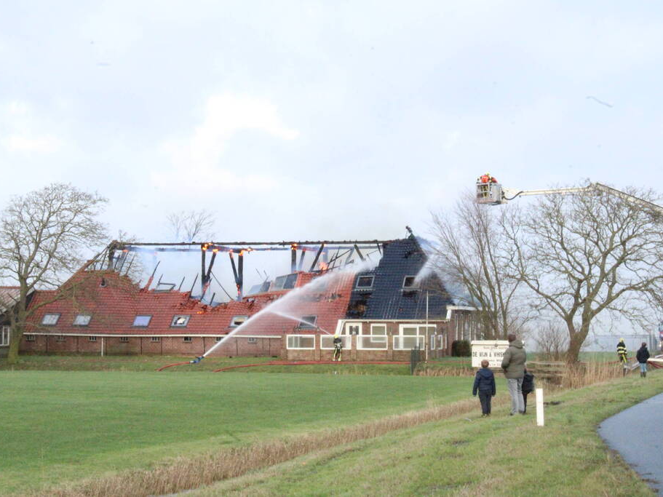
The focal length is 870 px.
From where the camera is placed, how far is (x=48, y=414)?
2602 centimetres

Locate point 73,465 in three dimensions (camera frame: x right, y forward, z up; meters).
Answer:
(-5.27, 17.65, -4.43)

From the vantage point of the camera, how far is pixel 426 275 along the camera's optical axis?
66.0 meters

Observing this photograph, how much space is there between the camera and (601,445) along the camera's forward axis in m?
14.6

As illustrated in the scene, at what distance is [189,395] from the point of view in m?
34.0

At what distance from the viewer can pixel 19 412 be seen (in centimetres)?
2623

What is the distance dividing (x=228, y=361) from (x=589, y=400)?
39843mm

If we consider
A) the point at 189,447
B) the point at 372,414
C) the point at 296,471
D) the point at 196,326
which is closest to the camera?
the point at 296,471

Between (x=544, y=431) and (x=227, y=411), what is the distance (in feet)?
45.8

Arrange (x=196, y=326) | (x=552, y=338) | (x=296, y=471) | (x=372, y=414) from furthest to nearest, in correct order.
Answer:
1. (x=196, y=326)
2. (x=552, y=338)
3. (x=372, y=414)
4. (x=296, y=471)

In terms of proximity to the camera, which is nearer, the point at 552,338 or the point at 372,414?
the point at 372,414

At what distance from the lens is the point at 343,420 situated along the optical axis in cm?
2577

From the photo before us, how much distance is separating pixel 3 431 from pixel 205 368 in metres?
35.5

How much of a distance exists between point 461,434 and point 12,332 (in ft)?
181

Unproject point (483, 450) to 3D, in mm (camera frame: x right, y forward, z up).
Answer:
(2598, 14798, -3456)

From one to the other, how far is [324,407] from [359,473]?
15105mm

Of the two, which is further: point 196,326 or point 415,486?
point 196,326

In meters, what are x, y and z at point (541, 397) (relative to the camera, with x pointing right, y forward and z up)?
(4.20, 17.31, -2.98)

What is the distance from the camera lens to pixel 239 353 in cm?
6566

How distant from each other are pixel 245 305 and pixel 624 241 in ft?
108

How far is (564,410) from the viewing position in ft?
69.6

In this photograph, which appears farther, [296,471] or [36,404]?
[36,404]

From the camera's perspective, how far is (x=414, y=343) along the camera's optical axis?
188 ft
